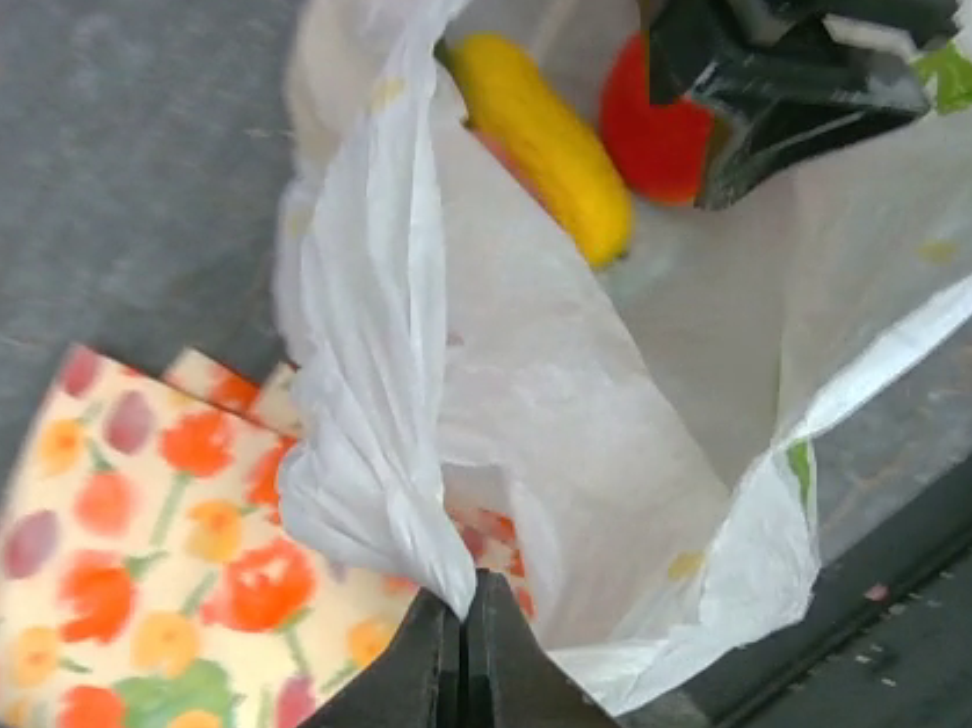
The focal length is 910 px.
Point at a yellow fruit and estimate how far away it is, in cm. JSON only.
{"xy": [513, 103], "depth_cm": 41.2}
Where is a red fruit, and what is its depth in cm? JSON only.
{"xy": [657, 144], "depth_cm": 40.3}
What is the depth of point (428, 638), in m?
0.11
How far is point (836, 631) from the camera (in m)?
0.43
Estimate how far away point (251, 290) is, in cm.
43.3
